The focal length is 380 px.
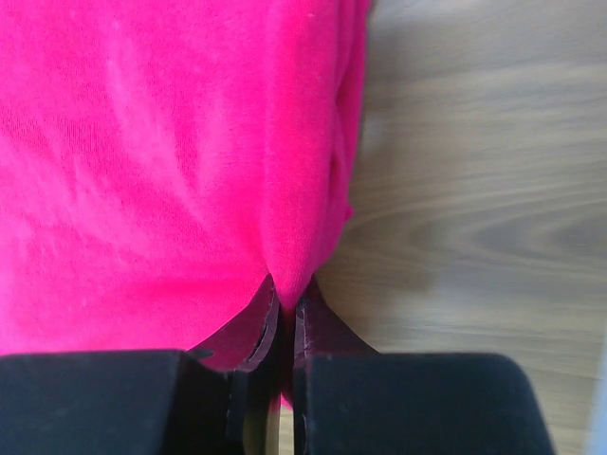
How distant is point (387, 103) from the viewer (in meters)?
0.140

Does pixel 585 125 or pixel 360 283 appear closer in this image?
pixel 585 125

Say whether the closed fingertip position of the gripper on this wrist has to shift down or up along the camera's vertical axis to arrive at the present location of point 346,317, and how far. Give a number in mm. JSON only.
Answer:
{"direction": "down", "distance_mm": 21}

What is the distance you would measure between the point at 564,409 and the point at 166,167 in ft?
0.666

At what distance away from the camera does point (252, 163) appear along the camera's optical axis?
0.466 feet

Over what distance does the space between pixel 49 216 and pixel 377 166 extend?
15.8cm

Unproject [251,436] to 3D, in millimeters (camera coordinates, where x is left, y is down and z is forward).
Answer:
(9, 34, 62)

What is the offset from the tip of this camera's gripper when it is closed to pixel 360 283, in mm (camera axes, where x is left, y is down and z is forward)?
(-30, 4, 17)

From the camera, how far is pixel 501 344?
160 mm

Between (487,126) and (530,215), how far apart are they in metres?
0.038

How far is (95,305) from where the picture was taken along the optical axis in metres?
0.190

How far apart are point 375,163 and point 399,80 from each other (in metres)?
0.032

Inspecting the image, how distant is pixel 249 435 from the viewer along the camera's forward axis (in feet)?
0.200

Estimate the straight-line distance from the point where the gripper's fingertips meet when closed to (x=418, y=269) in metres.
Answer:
0.054

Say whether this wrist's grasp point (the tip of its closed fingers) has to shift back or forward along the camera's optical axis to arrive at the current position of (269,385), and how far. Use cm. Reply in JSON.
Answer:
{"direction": "back", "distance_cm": 7.6}

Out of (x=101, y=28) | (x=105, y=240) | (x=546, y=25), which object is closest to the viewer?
(x=546, y=25)

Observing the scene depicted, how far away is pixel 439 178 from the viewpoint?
144 millimetres

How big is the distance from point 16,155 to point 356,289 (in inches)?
6.69

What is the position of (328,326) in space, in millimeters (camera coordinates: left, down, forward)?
(-6, 23, 90)

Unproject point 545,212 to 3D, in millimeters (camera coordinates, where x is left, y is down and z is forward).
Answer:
(-90, -7, 139)

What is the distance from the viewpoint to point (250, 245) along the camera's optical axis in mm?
155

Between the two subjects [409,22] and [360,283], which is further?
[360,283]

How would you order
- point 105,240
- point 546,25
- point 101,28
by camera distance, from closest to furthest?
point 546,25 < point 101,28 < point 105,240

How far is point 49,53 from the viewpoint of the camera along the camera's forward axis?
157 millimetres

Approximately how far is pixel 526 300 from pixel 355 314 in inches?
2.80

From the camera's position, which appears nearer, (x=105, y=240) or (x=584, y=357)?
(x=584, y=357)

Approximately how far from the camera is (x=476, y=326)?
16.0 centimetres
